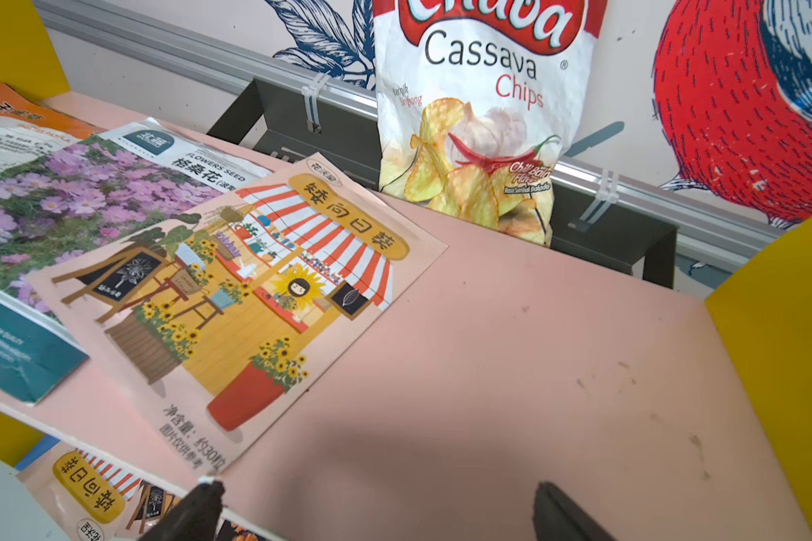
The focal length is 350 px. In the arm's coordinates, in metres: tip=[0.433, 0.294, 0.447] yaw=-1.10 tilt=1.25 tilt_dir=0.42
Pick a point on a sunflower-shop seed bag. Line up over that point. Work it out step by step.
Sunflower-shop seed bag: at (246, 308)
Where the gripper would land: (360, 525)
Error right in the image ≈ -0.056 m
Error up in the image ≈ 0.078 m
Image right, in the arm's axes = (cos(yaw), sin(yaw)) = (cos(-1.10), sin(-1.10)) = (0.454, -0.891)
Image up, in the arm's axes = (-sin(yaw), cos(yaw)) = (0.891, 0.454)
Move = error right × image right + error up × image up = -0.056 × (0.454, -0.891) + 0.078 × (0.891, 0.454) = (0.044, 0.085) m
Target = tip + move = (0.433, 0.294) + (0.044, 0.085) = (0.477, 0.379) m
Length of the move = √(0.044² + 0.085²) = 0.096 m
Lined up before moving (within 0.02 m)? 0.096 ≥ 0.02, so no
